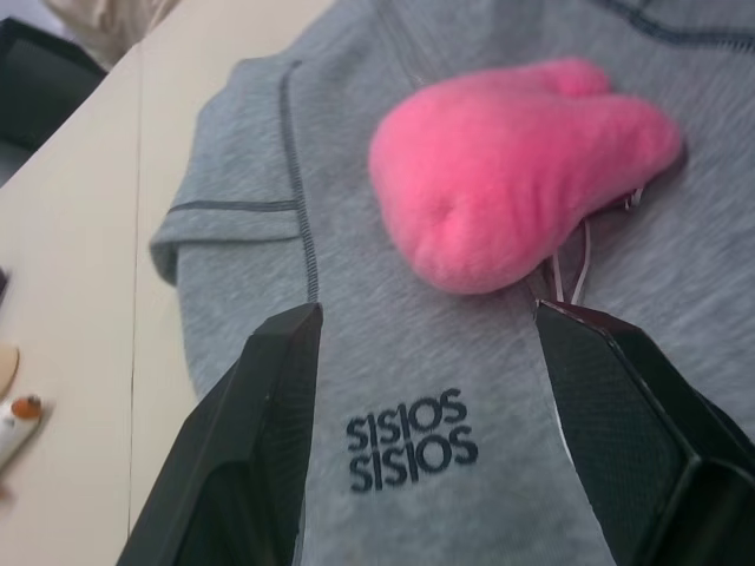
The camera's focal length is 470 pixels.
### How much distance separates the camera from the small dark chest logo, in cm?
About 14.2 centimetres.

### Not the length, the width: how wide is the small dark chest logo, in cm?
2.3 centimetres, roughly.

